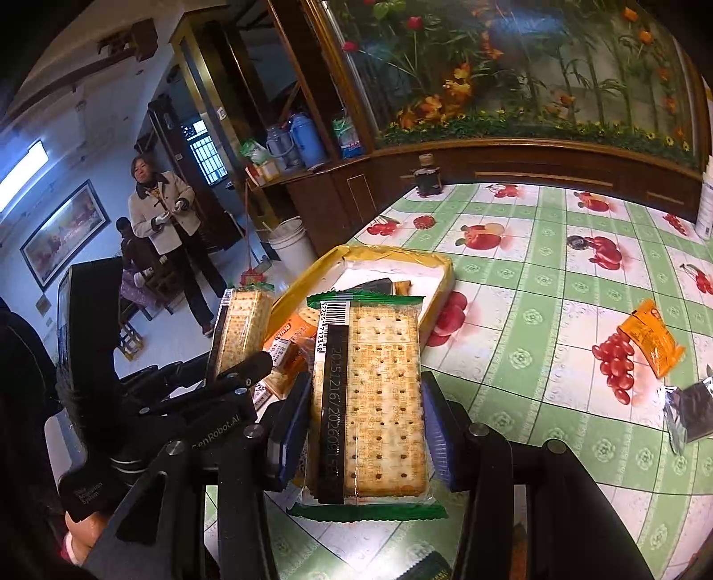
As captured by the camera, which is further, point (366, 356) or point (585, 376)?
point (585, 376)

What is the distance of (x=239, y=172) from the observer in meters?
1.847

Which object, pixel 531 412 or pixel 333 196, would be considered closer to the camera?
pixel 531 412

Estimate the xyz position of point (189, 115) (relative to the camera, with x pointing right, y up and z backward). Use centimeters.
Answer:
(-253.7, 278.4, -264.2)

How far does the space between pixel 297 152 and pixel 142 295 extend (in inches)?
96.07

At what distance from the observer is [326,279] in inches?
15.79

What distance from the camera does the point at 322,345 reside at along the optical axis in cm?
11.8

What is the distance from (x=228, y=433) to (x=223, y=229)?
3818mm

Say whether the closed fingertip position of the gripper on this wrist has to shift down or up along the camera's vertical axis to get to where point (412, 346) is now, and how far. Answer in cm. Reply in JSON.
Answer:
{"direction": "up", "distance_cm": 2.0}

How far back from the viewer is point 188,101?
237.3 centimetres

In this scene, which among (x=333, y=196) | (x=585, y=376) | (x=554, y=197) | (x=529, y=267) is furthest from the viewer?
(x=333, y=196)

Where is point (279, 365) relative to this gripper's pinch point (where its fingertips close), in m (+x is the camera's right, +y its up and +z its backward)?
(-0.086, -0.021, -0.133)

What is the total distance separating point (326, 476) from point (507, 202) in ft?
1.778

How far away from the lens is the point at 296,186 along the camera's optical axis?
1560 mm

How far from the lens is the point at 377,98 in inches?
44.61

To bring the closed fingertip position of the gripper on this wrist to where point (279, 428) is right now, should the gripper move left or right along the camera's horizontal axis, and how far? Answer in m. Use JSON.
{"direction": "left", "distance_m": 0.027}

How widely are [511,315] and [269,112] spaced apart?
7.571 feet

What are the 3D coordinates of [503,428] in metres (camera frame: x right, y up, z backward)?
(0.114, -0.099, -0.188)

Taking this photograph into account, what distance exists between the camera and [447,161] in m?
1.120

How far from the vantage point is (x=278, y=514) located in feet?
0.609

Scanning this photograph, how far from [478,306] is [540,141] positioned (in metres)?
1.041

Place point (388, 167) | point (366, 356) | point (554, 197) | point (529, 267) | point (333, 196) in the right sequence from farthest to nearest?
point (333, 196), point (388, 167), point (554, 197), point (529, 267), point (366, 356)

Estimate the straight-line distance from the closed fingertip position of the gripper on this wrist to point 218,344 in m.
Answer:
0.134

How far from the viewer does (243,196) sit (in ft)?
6.609

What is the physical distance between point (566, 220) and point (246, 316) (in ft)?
1.609

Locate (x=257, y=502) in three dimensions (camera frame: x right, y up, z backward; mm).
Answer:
(-24, -44, -47)

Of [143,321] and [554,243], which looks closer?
[554,243]
